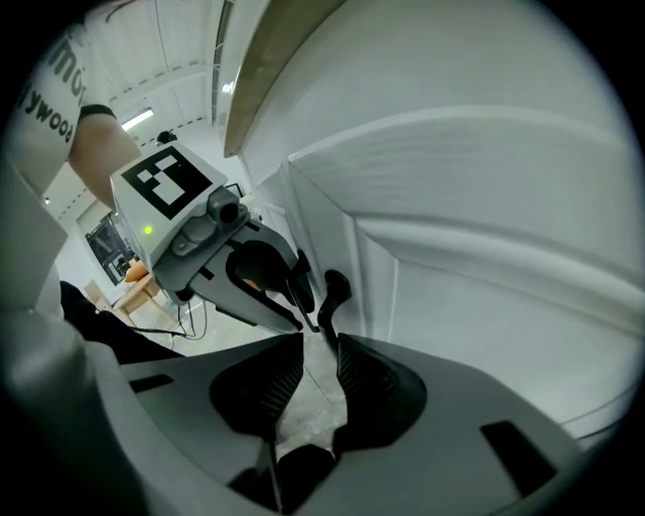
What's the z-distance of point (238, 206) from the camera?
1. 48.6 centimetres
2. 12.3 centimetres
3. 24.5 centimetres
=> 2
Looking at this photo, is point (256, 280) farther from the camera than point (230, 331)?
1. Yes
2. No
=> 2
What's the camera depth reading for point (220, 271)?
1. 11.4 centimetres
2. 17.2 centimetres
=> 1
